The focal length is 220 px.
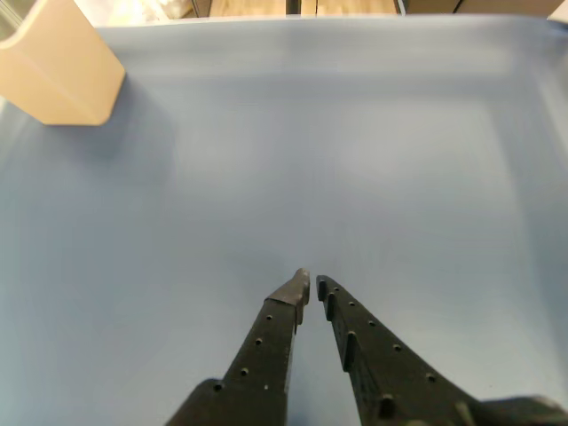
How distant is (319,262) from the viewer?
0.592 feet

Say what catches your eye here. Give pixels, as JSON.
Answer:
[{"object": "box", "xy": [59, 70]}]

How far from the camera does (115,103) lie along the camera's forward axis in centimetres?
24.6
